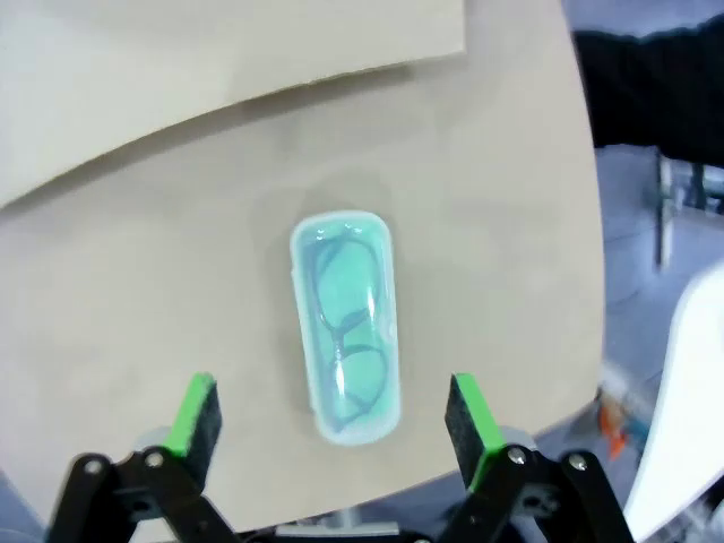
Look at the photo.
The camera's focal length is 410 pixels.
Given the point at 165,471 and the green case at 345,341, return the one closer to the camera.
the point at 165,471
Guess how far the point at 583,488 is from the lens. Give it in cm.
approx. 8.2 centimetres
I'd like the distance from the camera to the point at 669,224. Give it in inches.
approx. 53.8 inches
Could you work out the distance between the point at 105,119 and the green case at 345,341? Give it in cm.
approx. 19.1 centimetres
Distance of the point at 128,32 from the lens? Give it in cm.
approx. 14.5 centimetres
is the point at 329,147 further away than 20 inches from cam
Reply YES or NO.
NO
